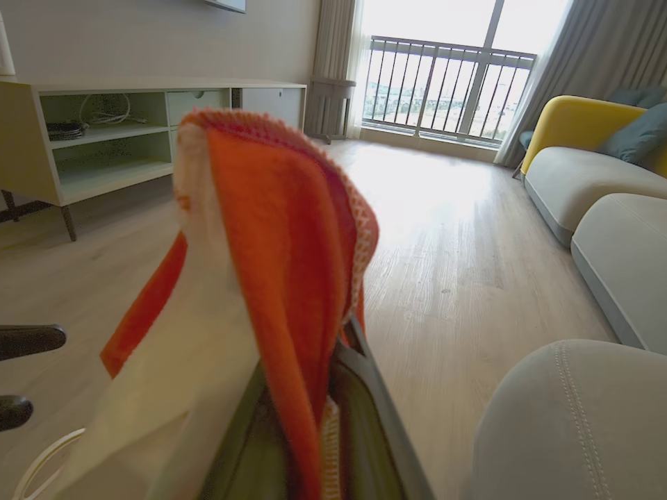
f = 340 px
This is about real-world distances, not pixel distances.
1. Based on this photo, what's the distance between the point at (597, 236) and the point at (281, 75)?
2.71 metres.
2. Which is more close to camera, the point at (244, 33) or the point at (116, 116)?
The point at (116, 116).
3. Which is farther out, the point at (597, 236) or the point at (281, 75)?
The point at (281, 75).
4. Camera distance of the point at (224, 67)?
2.30 metres.
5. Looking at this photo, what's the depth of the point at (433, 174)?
2.71 metres.
